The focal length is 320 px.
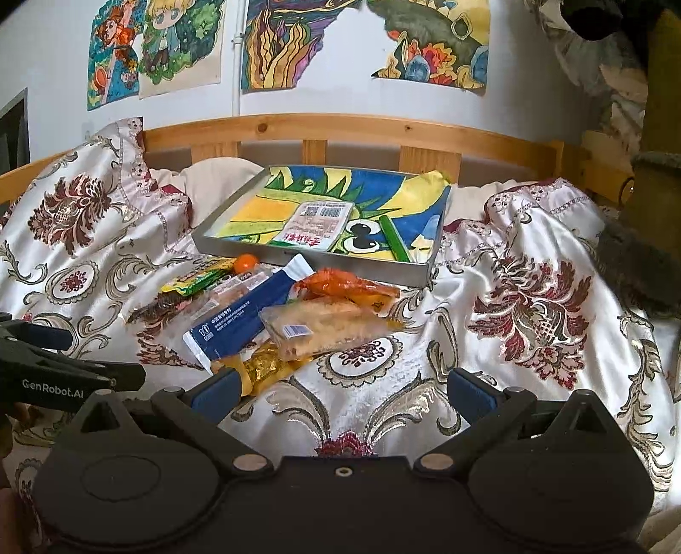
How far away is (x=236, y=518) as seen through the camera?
0.04 m

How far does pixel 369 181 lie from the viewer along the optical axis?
55.0 cm

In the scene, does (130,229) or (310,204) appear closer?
(130,229)

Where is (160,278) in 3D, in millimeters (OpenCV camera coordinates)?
(-257, -22, 392)

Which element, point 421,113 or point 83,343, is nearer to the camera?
point 83,343

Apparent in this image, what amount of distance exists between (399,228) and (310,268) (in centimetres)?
15.4

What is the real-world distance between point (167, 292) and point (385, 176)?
40.9cm

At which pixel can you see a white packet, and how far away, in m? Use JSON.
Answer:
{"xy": [317, 224], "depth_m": 0.473}

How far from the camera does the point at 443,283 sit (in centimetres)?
35.3

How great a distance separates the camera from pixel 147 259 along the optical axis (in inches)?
16.70

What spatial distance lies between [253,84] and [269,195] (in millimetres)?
283

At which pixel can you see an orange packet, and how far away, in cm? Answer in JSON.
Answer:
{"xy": [341, 286], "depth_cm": 32.0}

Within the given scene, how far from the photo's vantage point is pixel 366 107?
0.58 m

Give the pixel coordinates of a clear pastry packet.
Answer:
(324,326)

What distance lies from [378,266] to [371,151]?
1.067 feet

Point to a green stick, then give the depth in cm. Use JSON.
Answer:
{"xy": [396, 239], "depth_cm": 41.6}

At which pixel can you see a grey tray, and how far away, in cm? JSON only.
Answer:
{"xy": [238, 252], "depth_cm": 42.4}

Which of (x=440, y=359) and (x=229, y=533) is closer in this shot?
(x=229, y=533)

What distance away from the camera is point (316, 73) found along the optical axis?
0.55 metres

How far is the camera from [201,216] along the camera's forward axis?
53.7 centimetres

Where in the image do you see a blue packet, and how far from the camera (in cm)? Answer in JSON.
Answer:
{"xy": [245, 318], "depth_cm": 30.6}

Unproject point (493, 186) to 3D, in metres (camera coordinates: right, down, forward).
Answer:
(0.263, -0.189, 0.494)

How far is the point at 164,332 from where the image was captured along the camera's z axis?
11.11 inches
